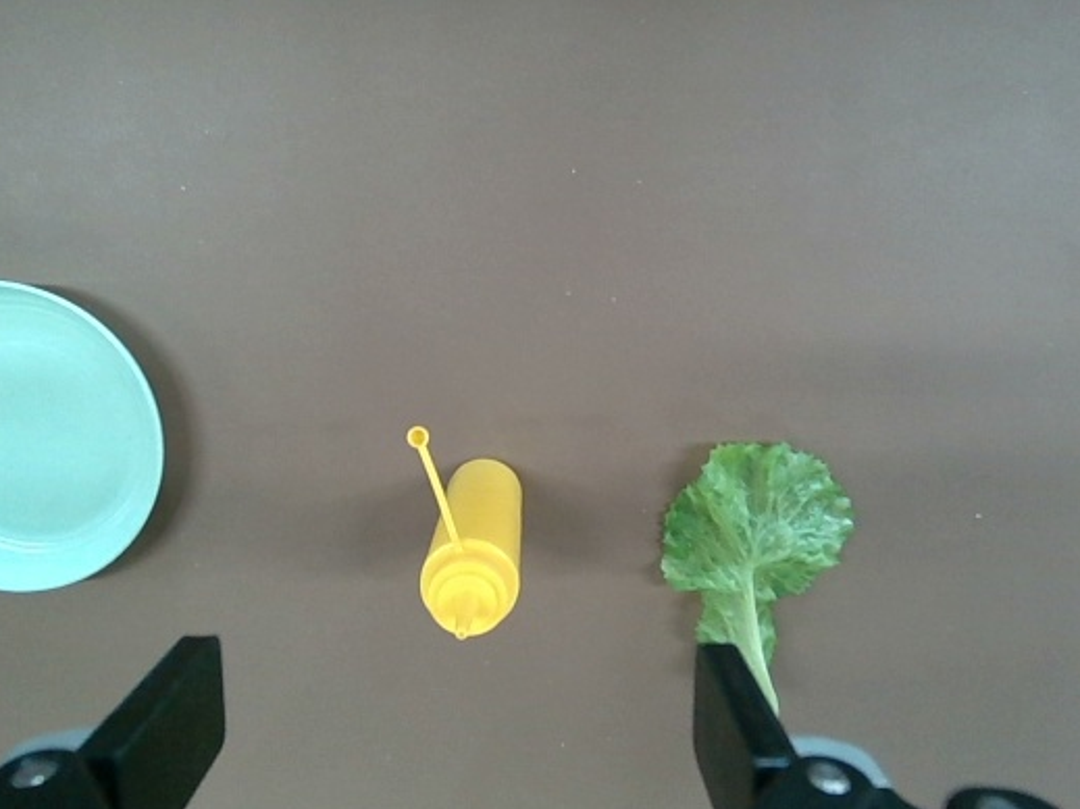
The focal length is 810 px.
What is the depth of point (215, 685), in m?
0.147
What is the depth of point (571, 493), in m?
0.521
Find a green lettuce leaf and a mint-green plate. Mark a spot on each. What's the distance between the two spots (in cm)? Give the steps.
Green lettuce leaf: pixel (752, 531), depth ~ 50.2 cm
Mint-green plate: pixel (3, 416), depth ~ 51.4 cm
Difference across the image ~ 48.3 cm
Depth difference = 51.4 - 50.2 = 1.2 cm
Straight-line distance = sqrt(difference across the image**2 + depth difference**2) = sqrt(48.3**2 + 1.2**2) = 48.3 cm
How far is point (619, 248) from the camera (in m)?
0.493
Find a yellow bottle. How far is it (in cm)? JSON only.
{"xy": [469, 572], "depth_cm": 37.2}
